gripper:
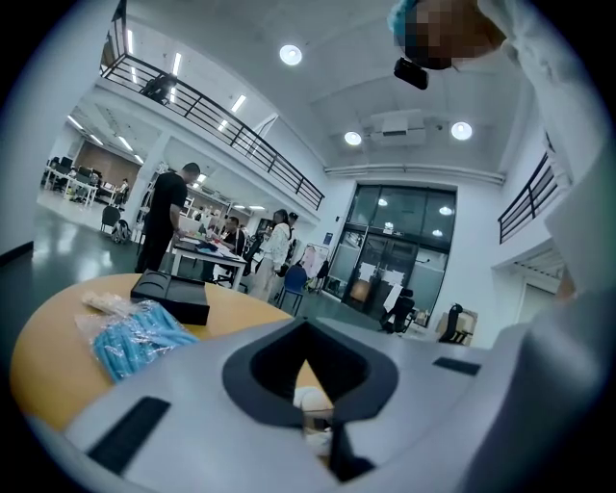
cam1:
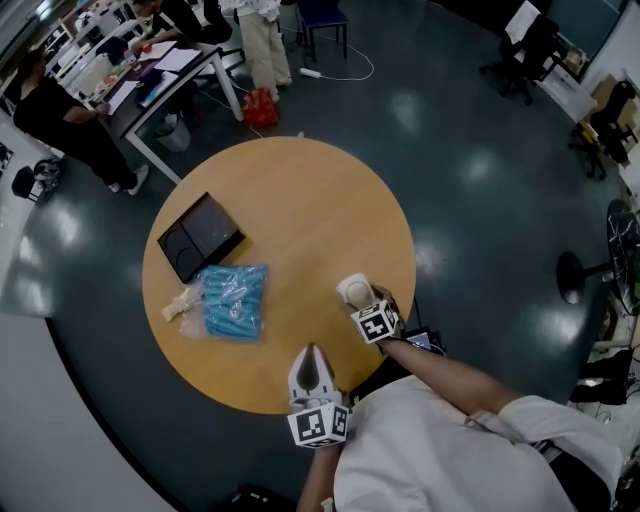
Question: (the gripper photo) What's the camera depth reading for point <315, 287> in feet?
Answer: 14.4 ft

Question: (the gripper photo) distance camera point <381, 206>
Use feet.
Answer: 13.8 ft

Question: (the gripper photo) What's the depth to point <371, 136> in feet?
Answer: 10.7 ft

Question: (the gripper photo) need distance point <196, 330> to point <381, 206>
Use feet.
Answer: 16.2 ft

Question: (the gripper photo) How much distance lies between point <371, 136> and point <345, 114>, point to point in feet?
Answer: 3.1 ft

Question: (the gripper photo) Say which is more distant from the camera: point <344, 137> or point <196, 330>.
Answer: point <344, 137>

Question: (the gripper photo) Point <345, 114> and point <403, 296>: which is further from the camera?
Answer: point <345, 114>

